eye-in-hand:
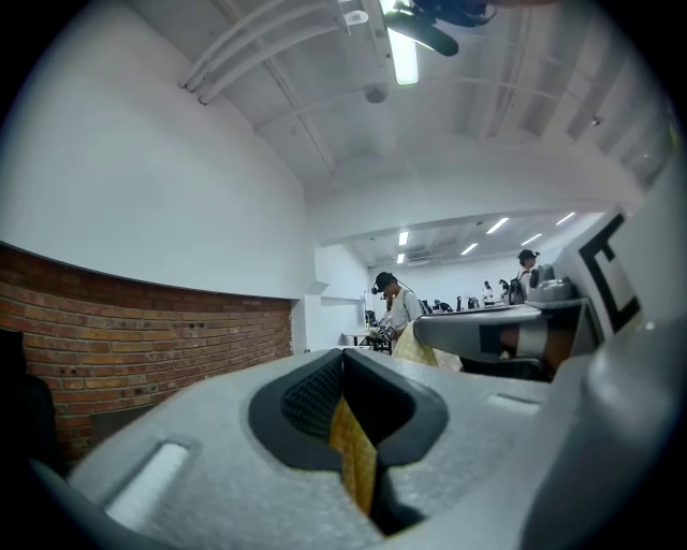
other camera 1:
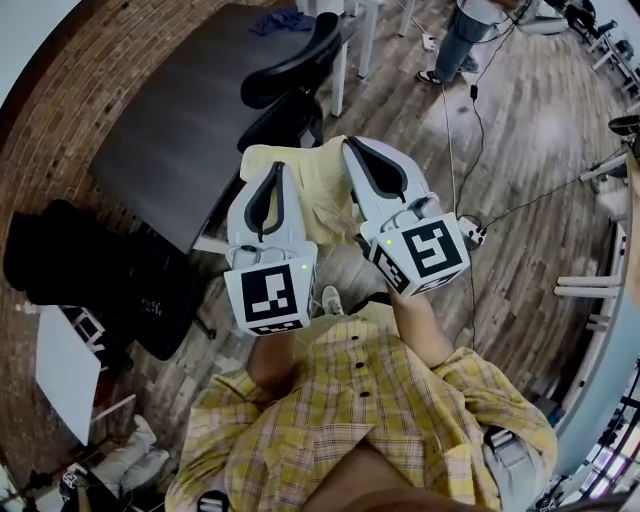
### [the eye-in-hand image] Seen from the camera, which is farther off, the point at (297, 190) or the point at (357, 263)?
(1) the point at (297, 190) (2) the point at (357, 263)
(2)

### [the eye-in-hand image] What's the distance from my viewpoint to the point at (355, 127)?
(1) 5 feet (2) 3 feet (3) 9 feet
(1)

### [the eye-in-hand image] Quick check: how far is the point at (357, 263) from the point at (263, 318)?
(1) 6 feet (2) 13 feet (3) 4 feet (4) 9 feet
(2)

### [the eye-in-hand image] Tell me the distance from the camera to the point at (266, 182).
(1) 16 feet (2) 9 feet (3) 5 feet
(3)

